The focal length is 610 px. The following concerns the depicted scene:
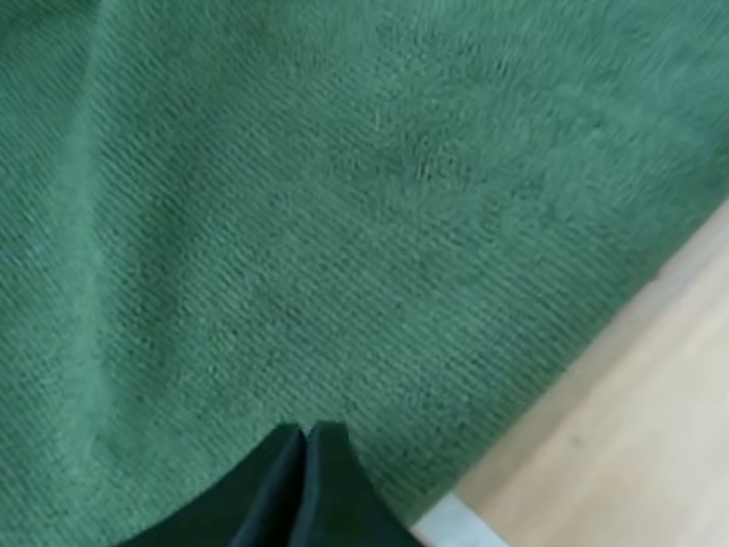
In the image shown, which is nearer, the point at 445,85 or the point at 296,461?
the point at 296,461

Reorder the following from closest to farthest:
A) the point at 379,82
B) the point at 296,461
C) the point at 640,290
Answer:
the point at 296,461
the point at 640,290
the point at 379,82

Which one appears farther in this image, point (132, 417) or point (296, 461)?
point (132, 417)

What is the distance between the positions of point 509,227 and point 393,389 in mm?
45

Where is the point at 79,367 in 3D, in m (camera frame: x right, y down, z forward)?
(-0.070, 0.023, 0.151)

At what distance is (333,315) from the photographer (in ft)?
0.468

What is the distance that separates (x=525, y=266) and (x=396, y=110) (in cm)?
5.0

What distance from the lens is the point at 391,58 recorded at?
0.153m

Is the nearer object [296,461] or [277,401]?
[296,461]

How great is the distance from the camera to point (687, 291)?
13.9cm

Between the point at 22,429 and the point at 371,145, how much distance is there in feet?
0.362

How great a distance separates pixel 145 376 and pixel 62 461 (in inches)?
1.13

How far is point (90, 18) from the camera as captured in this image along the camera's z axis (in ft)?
0.573

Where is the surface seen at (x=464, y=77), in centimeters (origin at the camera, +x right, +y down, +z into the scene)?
(2.4, -4.8, 14.9)

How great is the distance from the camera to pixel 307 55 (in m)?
0.159

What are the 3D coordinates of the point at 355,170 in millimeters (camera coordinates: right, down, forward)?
(-2, -25, 149)

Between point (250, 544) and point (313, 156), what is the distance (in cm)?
10.3

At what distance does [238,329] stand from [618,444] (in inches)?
3.64

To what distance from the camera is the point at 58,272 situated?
159 mm

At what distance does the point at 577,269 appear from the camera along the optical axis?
133 mm

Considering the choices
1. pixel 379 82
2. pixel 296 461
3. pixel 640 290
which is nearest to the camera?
pixel 296 461

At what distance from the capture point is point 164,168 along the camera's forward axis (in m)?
0.155

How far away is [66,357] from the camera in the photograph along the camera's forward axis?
6.04 inches
